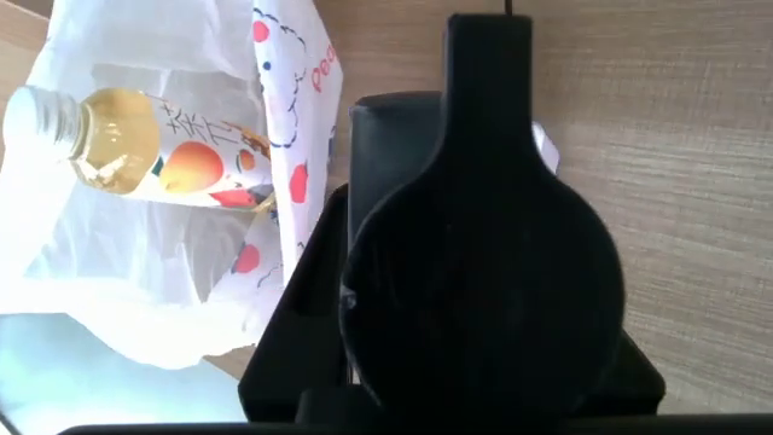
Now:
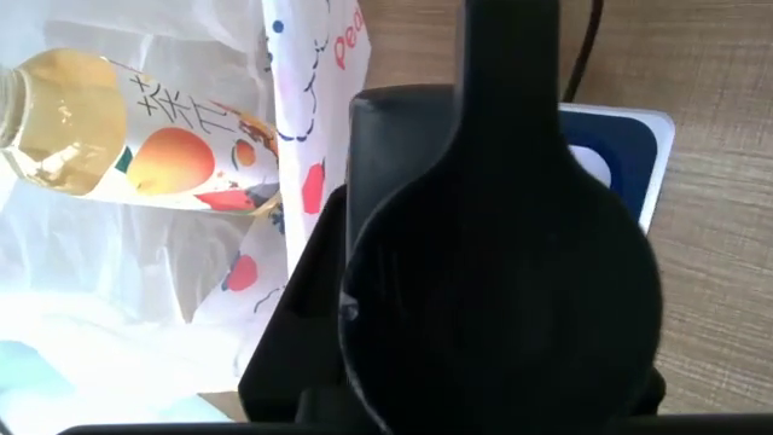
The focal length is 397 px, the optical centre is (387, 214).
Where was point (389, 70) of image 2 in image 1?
[359, 90]
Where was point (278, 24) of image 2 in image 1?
[267, 64]
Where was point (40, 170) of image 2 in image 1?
[98, 176]
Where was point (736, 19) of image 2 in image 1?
[603, 46]
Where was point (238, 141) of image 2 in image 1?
[241, 151]
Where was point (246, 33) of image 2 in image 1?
[245, 64]
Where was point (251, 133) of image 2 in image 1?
[251, 144]
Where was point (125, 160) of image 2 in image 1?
[158, 166]
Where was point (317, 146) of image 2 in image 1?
[301, 151]
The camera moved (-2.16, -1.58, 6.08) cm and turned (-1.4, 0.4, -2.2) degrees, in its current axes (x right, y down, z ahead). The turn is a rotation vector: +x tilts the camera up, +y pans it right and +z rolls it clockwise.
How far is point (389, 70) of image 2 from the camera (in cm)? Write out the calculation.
In image 1: (359, 90)
Lens distortion: small
With the camera's turn undone = (359, 90) rotated by (1.4, -0.4, 2.2) degrees = (361, 78)
Disparity in x = 361 − 389 = -28 px
Pixels from centre = 361 − 387 = -26 px
Depth = (focal length × move right − pixels from centre × move ahead) ÷ disparity = (397 × (-2.16) − (-26) × 6.08) ÷ (-28) = (-857.52 − (-158.08)) ÷ (-28) = -699.44 ÷ (-28) = 25.0 cm
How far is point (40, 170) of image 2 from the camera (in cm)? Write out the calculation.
In image 1: (98, 176)
Lens distortion: small
With the camera's turn undone = (98, 176) rotated by (1.4, -0.4, 2.2) degrees = (95, 155)
Disparity in x = 95 − 40 = 55 px
Pixels from centre = 95 − 387 = -292 px
Depth = (focal length × move right − pixels from centre × move ahead) ÷ disparity = (397 × (-2.16) − (-292) × 6.08) ÷ 55 = (-857.52 − (-1775.36)) ÷ 55 = 917.84 ÷ 55 = 16.7 cm
